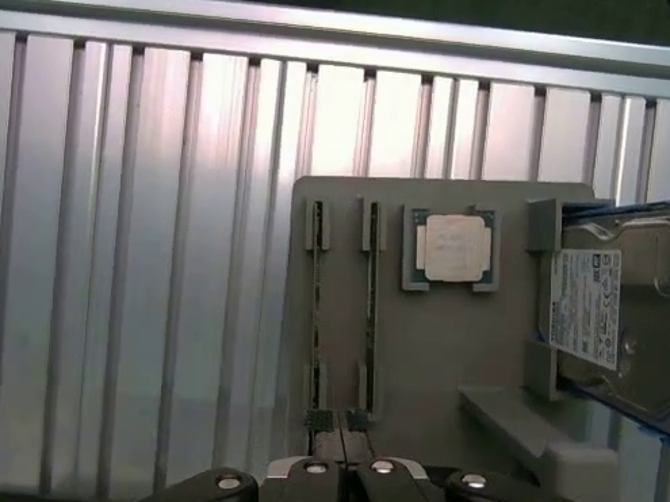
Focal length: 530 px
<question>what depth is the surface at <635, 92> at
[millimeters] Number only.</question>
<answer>383</answer>
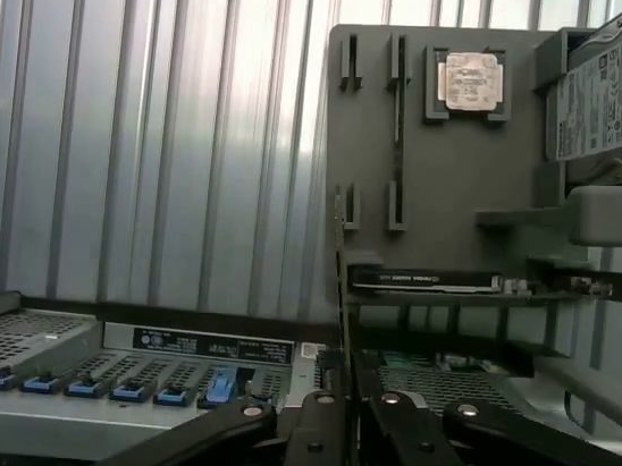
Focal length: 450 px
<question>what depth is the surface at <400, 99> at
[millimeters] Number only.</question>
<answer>327</answer>
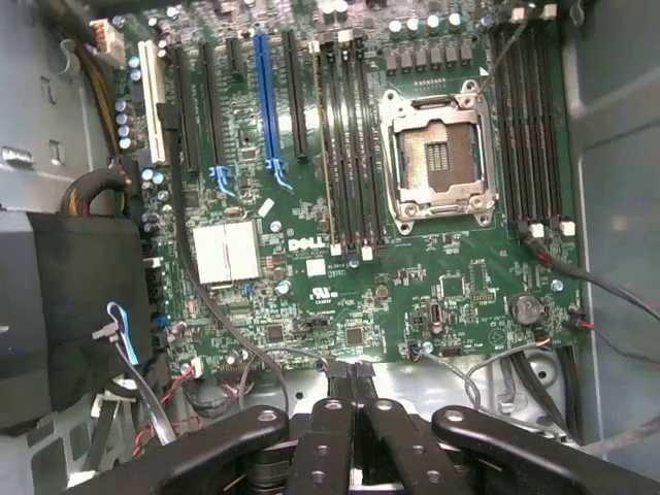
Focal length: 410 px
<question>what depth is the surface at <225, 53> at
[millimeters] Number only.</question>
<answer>298</answer>
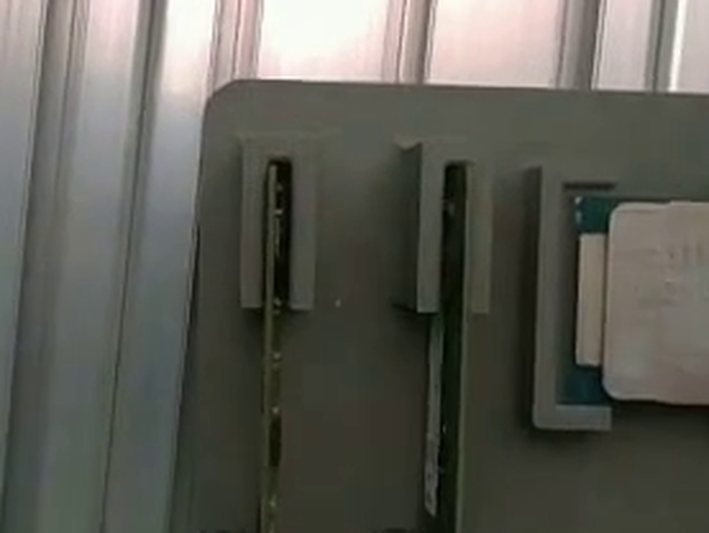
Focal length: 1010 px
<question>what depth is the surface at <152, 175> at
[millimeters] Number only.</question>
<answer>231</answer>
